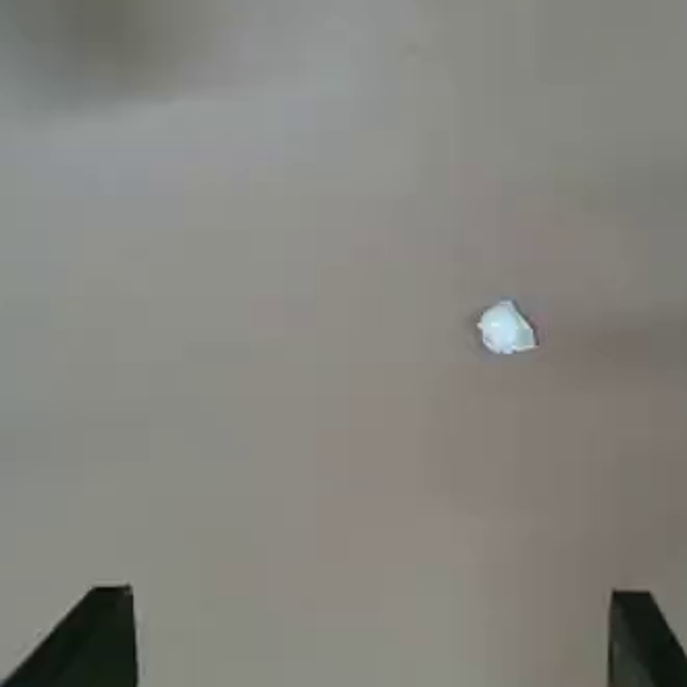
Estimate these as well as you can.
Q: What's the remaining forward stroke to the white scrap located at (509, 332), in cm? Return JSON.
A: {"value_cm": 36.9}
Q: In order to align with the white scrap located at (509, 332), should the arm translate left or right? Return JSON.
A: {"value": "right"}
